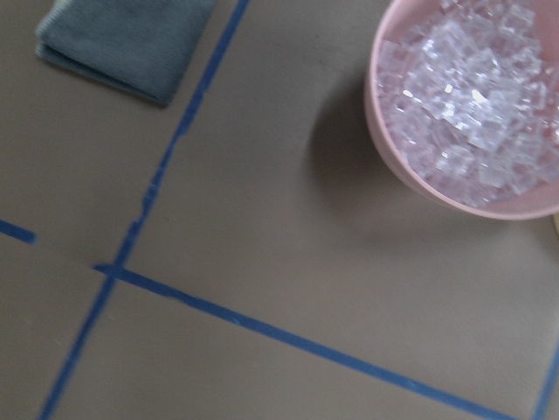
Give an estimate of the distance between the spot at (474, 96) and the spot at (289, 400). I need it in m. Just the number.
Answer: 0.289
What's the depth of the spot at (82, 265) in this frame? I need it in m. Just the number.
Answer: 0.334
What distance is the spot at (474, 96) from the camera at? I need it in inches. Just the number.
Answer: 12.5
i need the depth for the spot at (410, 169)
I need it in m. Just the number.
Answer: 0.278
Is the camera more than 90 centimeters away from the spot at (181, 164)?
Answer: no
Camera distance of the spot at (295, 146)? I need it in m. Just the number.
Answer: 0.360
